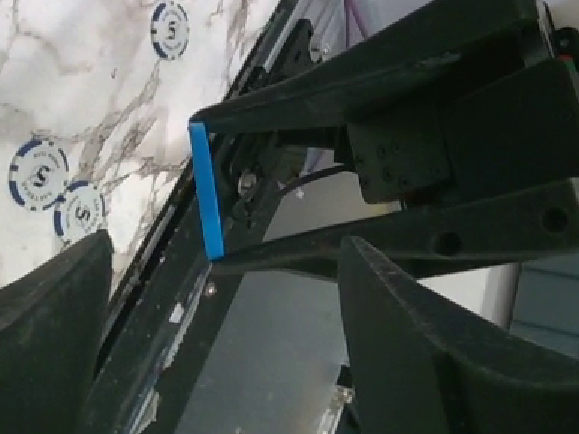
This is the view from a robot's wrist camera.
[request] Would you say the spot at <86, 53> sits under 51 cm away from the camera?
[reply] Yes
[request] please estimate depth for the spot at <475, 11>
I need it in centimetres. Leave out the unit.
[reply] 18.7
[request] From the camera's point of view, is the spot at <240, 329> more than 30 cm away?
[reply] Yes
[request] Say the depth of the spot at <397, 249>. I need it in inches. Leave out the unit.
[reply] 7.9
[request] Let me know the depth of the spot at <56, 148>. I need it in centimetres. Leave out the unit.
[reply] 32.4
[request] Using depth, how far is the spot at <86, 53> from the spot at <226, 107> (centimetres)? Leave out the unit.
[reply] 16.9
